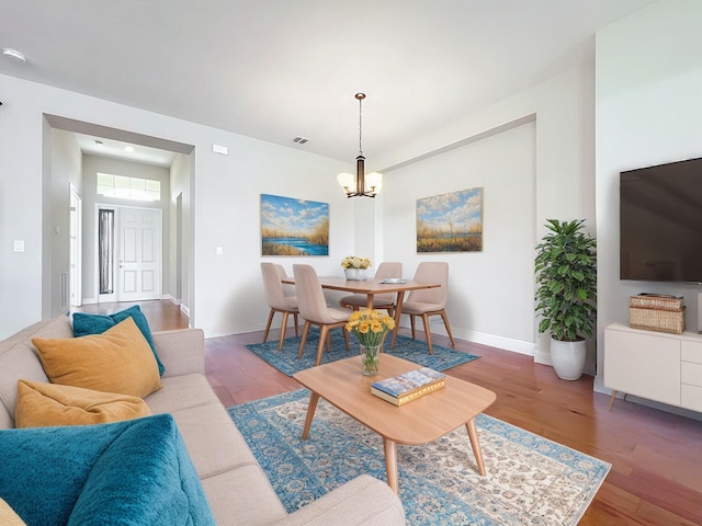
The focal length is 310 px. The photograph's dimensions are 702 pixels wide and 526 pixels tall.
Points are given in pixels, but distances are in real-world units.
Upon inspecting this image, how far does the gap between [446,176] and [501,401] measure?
9.40ft

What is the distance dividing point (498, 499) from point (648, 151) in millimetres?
2449

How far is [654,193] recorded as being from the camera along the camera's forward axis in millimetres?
2100

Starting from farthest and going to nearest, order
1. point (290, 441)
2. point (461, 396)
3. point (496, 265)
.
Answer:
point (496, 265) > point (290, 441) > point (461, 396)

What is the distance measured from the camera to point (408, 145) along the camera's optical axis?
4426mm

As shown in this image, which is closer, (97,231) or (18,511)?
(18,511)

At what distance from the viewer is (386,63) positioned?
2688 mm

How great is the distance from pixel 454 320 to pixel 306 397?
2.42 metres

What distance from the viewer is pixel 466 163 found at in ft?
12.7

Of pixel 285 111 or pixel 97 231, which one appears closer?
pixel 285 111

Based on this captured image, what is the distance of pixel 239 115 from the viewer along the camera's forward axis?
371 cm

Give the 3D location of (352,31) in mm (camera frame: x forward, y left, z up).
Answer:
(2305, -12, 1714)

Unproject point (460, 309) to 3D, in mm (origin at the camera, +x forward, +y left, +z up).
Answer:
(3943, -1379, -589)

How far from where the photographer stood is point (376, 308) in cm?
361

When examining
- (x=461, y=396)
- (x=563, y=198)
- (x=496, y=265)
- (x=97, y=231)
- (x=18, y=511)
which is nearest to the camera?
(x=18, y=511)

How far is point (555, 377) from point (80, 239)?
769 cm

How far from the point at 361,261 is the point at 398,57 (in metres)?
2.02

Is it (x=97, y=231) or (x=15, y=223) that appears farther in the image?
(x=97, y=231)

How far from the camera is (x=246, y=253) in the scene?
4.35 m

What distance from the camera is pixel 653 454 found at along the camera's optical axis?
164 cm

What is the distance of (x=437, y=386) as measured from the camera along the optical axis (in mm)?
1513

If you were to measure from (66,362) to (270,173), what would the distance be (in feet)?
12.7

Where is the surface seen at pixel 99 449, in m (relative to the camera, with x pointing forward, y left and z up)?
(0.52, 0.42, -0.31)
